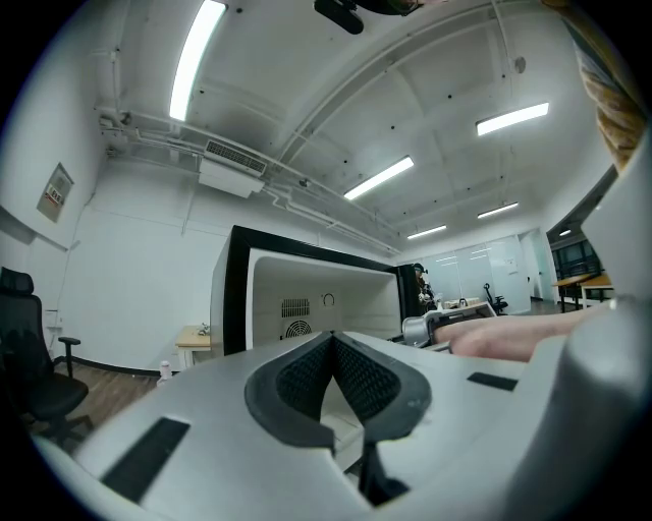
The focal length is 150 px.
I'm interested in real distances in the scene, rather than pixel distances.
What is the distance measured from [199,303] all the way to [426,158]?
175.70 inches

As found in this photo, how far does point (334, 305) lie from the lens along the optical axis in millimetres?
485

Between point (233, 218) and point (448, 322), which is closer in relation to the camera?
point (448, 322)

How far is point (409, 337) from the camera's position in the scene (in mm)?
140

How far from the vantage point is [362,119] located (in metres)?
1.74

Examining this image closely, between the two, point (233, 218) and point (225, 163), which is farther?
point (233, 218)

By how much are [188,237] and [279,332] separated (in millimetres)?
2321

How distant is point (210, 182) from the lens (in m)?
1.80

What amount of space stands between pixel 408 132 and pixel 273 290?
2970mm

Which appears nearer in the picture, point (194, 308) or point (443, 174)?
point (194, 308)

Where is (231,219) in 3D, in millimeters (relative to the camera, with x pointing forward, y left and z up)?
(2188, 1523, 641)

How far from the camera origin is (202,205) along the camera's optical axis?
6.191ft

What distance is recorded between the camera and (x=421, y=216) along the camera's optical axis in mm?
4276

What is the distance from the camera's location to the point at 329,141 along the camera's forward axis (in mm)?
2129

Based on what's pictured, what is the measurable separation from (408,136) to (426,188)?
1.70 meters

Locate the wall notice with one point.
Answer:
(56, 193)

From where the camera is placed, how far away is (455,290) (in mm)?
3709

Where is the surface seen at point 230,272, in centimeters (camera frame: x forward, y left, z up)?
(13.8, 9.6, -1.3)
